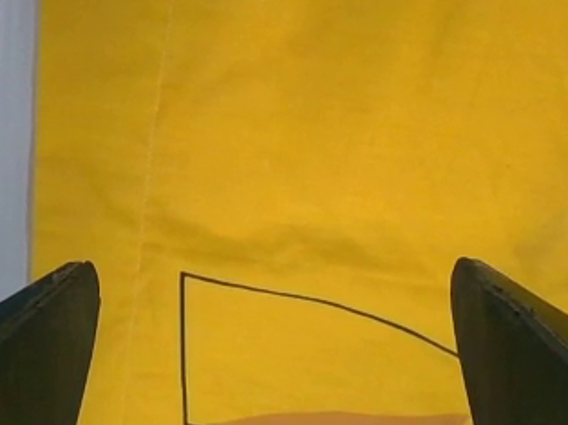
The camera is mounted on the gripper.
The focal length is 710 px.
> Work out how far the spot at pixel (259, 190) is from the spot at pixel (134, 53). Measure in cm. A rough figure will do.
7 cm
> Work out how far the spot at pixel (529, 96) is from the spot at pixel (407, 127). Measure in cm. A rough figure will do.
5 cm
> Work out how far the spot at pixel (85, 174) is from the spot at pixel (142, 360). Measure in cm. A rough figure will do.
9 cm
> Please report the distance between the lens and the spot at pixel (259, 190). Measure in cm. A rough figure will do.
27 cm
> Estimate the camera's range to the spot at pixel (529, 96). Measure in cm. A rough figure will do.
26 cm
